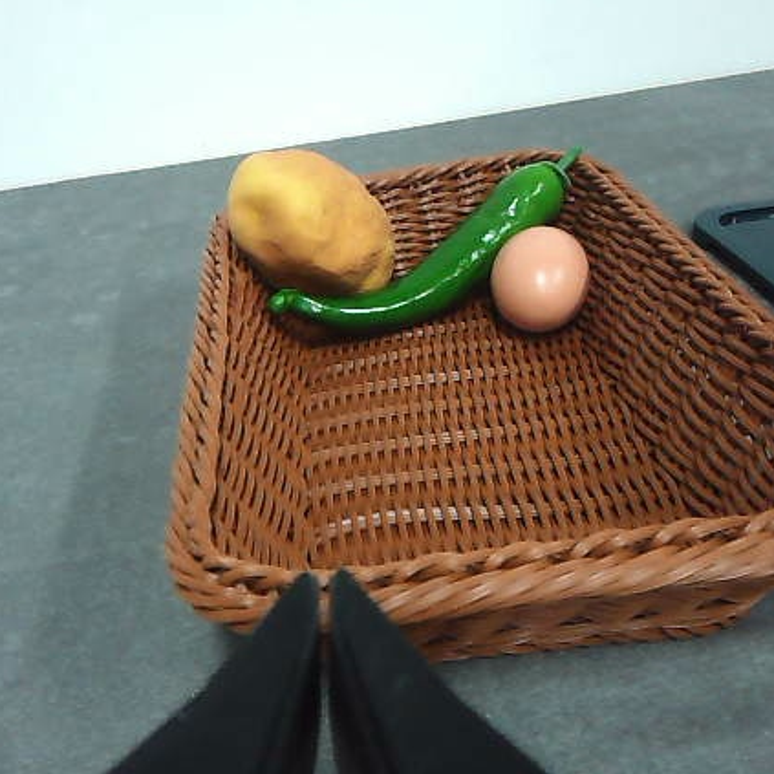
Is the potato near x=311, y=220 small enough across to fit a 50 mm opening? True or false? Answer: False.
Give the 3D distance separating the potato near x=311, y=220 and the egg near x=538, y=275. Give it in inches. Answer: Approximately 4.0 in.
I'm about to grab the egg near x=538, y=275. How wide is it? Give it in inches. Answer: Looks like 1.7 in.
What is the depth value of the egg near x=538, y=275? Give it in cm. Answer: The egg near x=538, y=275 sits about 36.1 cm away.
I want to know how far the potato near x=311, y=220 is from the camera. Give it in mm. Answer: The depth is 357 mm.
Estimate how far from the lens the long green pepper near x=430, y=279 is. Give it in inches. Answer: 15.4 in, roughly.
